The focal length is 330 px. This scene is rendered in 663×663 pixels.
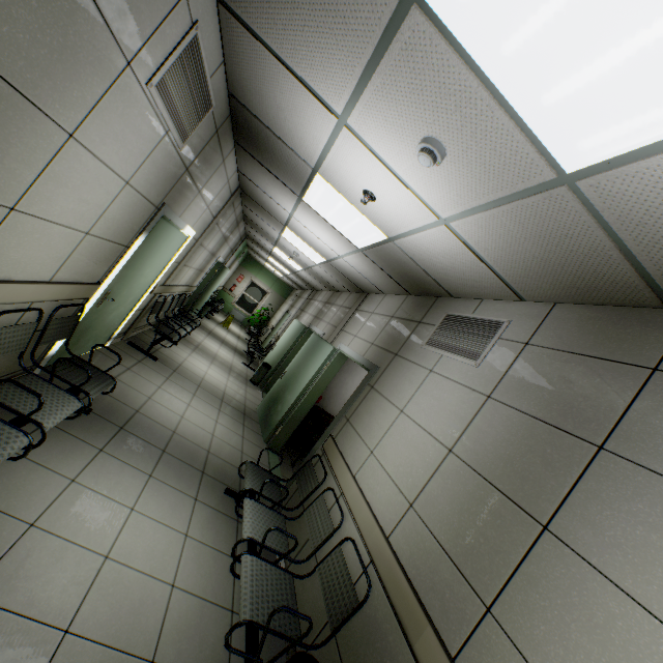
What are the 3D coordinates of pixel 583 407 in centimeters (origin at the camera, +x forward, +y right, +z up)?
(185, 141, -43)

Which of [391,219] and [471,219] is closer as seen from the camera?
[471,219]

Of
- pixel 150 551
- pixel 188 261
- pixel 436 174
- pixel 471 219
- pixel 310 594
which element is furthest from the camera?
pixel 188 261

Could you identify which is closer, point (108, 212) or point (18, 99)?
point (18, 99)

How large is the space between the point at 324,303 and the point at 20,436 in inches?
298

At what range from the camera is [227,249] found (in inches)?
376

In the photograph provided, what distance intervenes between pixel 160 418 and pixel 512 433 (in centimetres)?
398

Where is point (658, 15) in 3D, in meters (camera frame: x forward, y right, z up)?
(0.90, 0.89, 0.86)

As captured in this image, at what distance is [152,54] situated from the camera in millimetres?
1855

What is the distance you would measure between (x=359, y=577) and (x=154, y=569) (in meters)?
1.47

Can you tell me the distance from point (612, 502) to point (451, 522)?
884 mm

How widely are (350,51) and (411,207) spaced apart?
45.7 inches

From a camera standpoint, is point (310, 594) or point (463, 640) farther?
point (310, 594)

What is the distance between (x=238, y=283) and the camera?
17.5 m

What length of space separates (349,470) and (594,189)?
2.82 m

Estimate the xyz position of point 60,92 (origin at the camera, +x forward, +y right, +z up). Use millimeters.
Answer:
(1512, -1235, 1089)

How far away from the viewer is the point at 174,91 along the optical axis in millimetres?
2225

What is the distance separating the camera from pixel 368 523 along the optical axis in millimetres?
2572

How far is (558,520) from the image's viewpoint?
1.62 m

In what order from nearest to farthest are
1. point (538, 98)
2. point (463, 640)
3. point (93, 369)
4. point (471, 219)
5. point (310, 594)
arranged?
point (538, 98), point (463, 640), point (471, 219), point (310, 594), point (93, 369)

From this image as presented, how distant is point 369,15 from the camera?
1.44 m

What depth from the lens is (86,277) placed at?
2.96 meters

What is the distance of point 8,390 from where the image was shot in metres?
2.29
